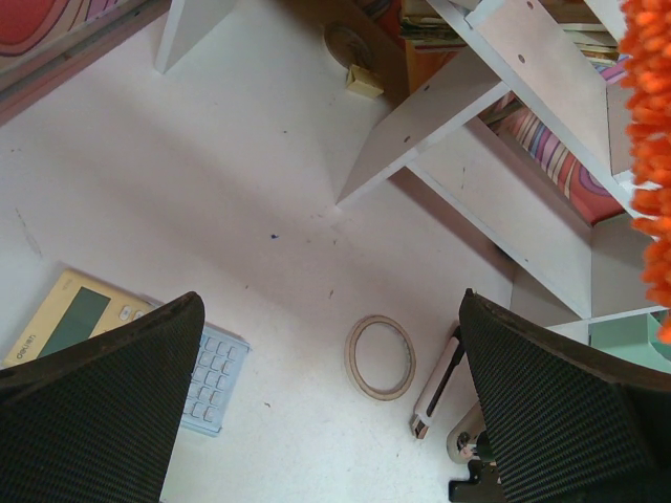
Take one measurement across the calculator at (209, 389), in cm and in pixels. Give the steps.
True span ≈ 8.1 cm
Opposite edges: (196, 430), (228, 332)
Apparent span = √((228 − 196)² + (430 − 332)²) = 103 px
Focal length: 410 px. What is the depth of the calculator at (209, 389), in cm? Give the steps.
Depth = focal length × true span / apparent span = 410 × 8.1 / 103 = 32.2 cm
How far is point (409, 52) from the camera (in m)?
0.604
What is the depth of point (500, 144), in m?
0.519
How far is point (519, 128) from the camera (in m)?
0.800
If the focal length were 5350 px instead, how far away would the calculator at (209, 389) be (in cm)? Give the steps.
Depth = focal length × true span / apparent span = 5350 × 8.1 / 103 = 420.7 cm
